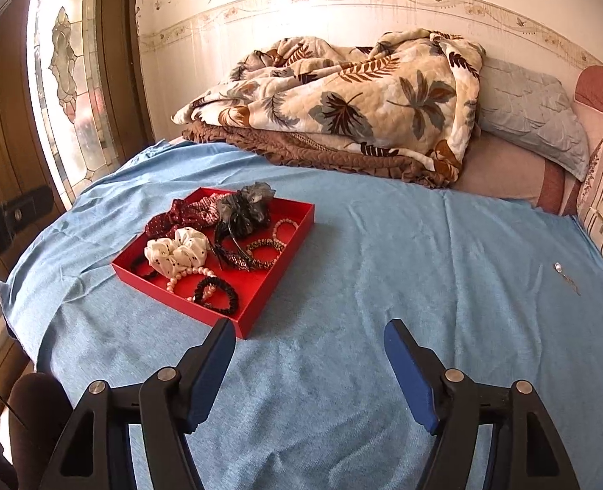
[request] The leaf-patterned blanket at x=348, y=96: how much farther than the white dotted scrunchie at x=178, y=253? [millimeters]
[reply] 165
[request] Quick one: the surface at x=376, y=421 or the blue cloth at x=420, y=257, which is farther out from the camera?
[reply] blue cloth at x=420, y=257
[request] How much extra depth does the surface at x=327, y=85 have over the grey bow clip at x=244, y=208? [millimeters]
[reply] 135
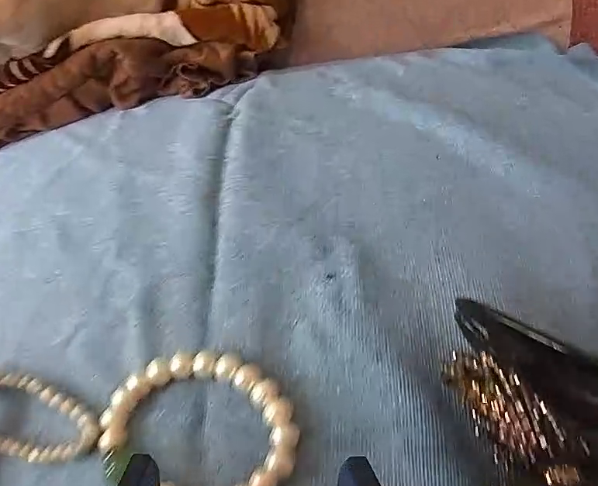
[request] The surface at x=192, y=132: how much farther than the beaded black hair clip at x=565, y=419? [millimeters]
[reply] 187
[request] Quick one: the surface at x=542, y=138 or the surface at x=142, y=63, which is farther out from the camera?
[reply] surface at x=142, y=63
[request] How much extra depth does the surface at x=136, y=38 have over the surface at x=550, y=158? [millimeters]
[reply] 88
